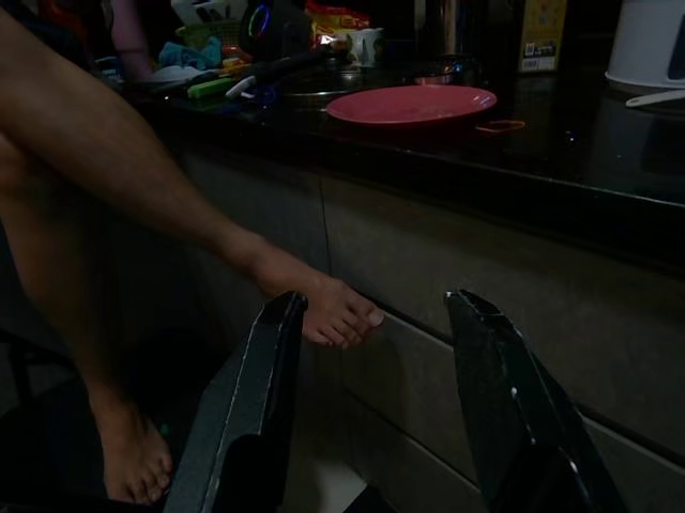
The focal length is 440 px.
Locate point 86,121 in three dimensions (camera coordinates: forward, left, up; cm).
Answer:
(48.1, 28.7, 14.7)

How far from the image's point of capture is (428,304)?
53.1 centimetres

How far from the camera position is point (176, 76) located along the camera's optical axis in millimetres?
1031

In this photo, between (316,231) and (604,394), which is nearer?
(604,394)

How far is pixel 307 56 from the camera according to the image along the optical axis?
34.91 inches

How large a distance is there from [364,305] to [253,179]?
308 mm

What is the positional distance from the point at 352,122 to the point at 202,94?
48.7 centimetres

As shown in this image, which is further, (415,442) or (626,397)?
(415,442)

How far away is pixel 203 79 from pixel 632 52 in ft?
2.660

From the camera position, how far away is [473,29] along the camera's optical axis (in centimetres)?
67.5

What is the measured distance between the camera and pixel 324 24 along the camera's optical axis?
97.7 cm

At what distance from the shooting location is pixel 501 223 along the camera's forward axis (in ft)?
1.312

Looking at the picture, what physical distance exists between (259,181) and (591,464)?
68.8cm

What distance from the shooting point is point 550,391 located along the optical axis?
0.075 meters

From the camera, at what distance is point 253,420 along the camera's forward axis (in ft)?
0.226

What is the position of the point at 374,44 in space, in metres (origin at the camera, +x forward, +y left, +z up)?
(0.923, -0.061, 0.446)

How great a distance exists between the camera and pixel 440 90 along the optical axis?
2.053 ft

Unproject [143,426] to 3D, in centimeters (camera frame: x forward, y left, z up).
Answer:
(67.9, 31.6, -27.2)

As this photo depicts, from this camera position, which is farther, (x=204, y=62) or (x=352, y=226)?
(x=204, y=62)

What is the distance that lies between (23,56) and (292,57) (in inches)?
20.50

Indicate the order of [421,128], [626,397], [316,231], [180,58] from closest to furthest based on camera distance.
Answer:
[626,397], [421,128], [316,231], [180,58]

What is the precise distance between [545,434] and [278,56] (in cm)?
100.2

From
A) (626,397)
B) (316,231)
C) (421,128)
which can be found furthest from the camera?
(316,231)
